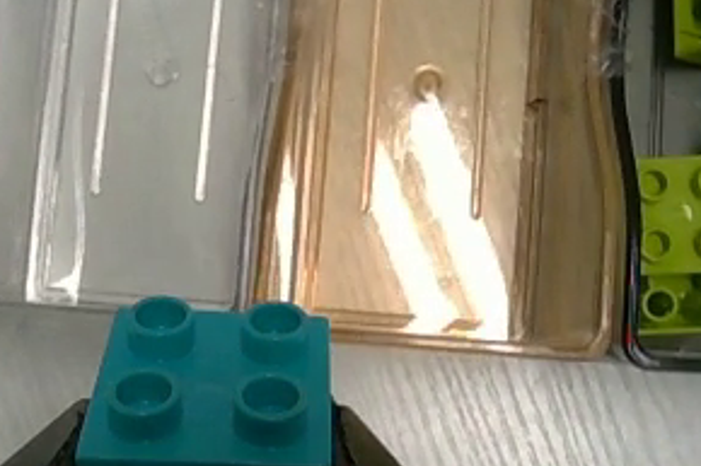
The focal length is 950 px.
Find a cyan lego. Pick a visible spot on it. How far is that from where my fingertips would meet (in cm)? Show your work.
Where the fingertips would meet: at (214, 424), depth ≈ 14.9 cm
Cyan lego: at (209, 430), depth ≈ 12.0 cm
Ahead = object depth - fingertip depth = 12.0 - 14.9 = -2.9 cm
Right of the fingertips ≈ 0.1 cm
Down from the fingertips ≈ -0.2 cm
Distance = sqrt(ahead^2 + right^2 + down^2) = sqrt((-2.9)^2 + 0.1^2 + (-0.2)^2) = 2.9 cm
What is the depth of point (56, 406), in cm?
28.7
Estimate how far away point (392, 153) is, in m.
0.282
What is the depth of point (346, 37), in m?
0.285
